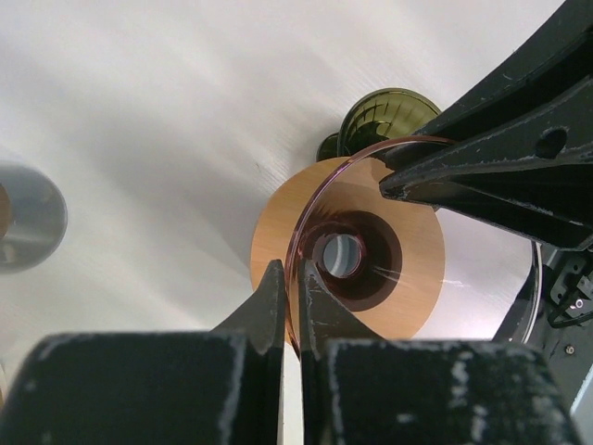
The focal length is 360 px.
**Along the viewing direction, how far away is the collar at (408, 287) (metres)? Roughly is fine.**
~0.21 m.

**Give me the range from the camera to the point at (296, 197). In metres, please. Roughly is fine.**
~0.20 m.

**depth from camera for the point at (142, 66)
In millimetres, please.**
~313 mm.

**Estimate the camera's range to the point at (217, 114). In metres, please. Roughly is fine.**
~0.33 m.

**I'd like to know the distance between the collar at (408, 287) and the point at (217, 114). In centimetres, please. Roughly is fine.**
~23 cm.

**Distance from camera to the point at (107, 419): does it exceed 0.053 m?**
No.

